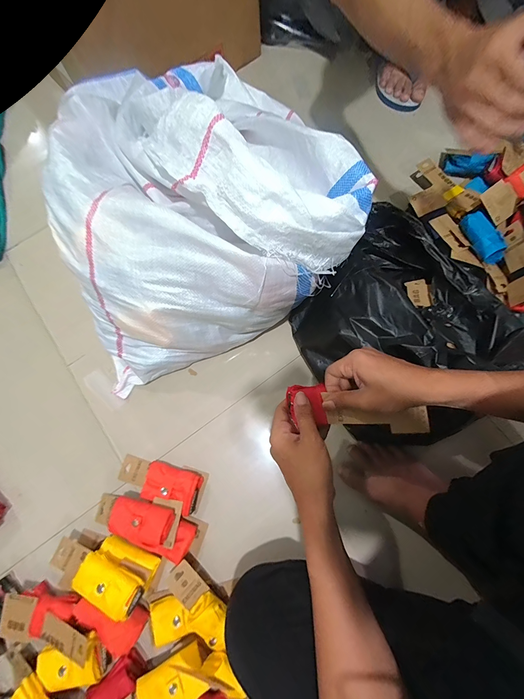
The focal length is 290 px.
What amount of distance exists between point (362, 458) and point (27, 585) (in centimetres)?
61.1

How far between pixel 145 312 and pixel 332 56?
2.781 feet

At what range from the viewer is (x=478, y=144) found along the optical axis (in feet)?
1.18

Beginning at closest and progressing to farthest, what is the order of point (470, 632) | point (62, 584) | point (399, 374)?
point (399, 374) < point (470, 632) < point (62, 584)

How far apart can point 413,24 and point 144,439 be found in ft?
2.44

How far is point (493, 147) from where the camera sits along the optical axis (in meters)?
0.35

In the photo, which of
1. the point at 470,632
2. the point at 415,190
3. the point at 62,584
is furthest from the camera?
the point at 415,190

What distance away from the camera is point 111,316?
0.48m

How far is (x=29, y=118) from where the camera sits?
75.1 centimetres

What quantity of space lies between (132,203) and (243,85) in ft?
1.45

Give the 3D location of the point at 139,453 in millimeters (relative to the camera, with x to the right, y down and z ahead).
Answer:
(-231, 196, 548)

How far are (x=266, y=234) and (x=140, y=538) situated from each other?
49.4 centimetres

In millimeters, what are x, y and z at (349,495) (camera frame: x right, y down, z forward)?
(159, 266, 529)

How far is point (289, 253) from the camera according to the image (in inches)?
16.08

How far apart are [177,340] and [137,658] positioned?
49.6 centimetres

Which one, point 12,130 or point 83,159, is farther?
point 12,130

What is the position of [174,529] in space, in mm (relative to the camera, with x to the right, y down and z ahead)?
(-145, 297, 481)

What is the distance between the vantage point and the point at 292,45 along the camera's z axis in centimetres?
76.3

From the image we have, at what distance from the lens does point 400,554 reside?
48.4 cm

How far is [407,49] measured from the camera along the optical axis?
0.40m

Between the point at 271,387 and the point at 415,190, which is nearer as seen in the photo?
the point at 271,387

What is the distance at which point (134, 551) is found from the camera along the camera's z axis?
1.607ft

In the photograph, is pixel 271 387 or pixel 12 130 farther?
pixel 12 130
